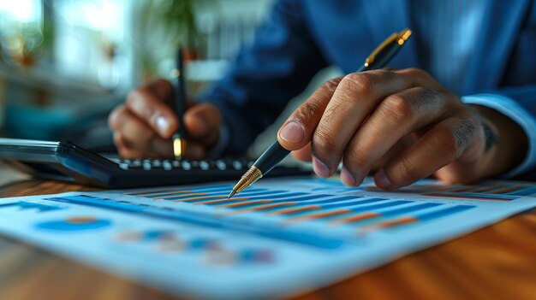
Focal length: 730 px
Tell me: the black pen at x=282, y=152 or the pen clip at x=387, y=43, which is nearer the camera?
the black pen
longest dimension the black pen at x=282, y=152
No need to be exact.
13 cm
